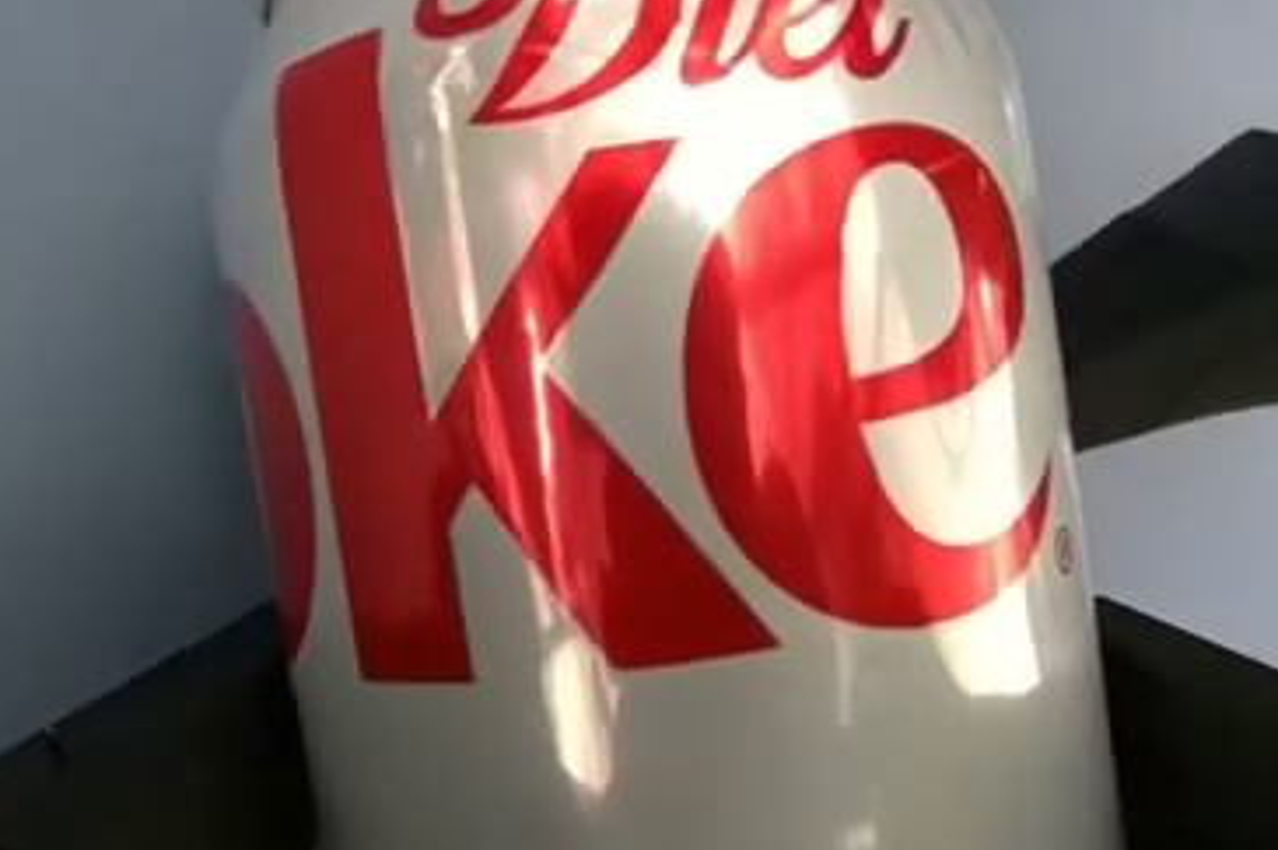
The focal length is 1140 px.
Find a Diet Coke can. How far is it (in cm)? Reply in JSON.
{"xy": [635, 264], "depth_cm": 7.2}
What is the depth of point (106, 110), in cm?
12.4
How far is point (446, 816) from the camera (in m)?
0.08
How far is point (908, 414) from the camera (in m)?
0.07
